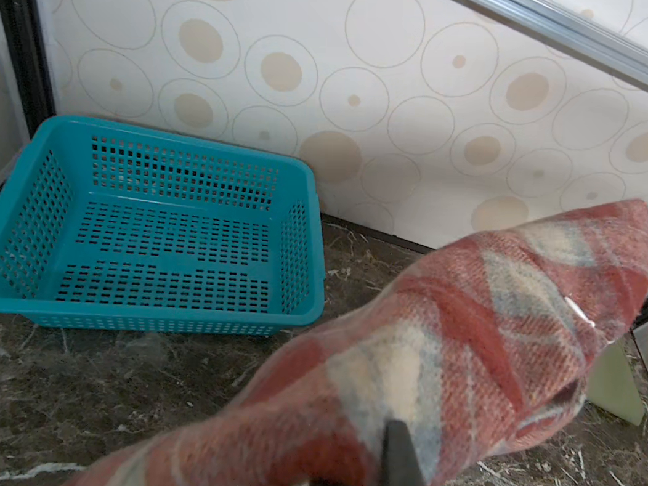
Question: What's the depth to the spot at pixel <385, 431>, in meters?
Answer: 0.084 meters

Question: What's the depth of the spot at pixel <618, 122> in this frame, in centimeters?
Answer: 56.7 centimeters

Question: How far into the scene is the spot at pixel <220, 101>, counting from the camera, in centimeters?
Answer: 63.4 centimeters

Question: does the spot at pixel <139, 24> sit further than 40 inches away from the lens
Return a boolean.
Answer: false

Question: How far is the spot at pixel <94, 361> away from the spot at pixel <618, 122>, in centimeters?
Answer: 76.0 centimeters

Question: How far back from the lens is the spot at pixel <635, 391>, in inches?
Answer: 27.0 inches

